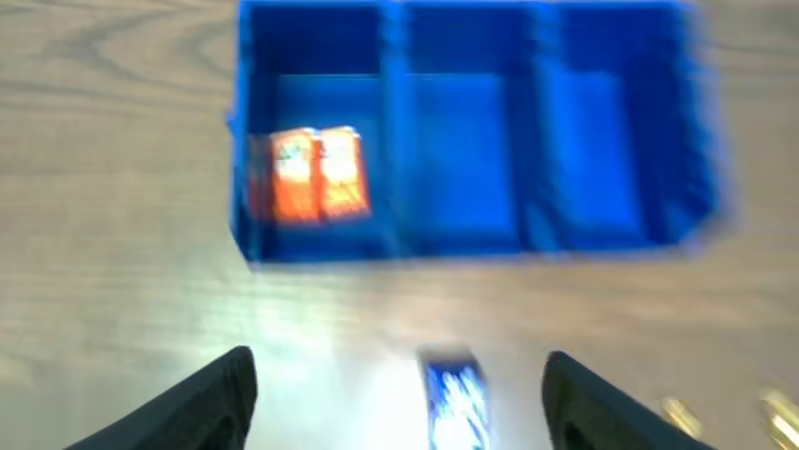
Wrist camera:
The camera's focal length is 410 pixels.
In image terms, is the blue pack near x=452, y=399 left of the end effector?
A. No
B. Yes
A.
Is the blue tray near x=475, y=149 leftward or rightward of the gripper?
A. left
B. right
B.
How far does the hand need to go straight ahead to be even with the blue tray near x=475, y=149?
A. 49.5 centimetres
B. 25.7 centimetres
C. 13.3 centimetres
B.
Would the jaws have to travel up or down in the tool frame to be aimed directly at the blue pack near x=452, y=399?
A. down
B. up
A.
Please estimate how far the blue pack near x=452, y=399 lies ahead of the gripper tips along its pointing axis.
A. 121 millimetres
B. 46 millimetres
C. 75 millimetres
A.
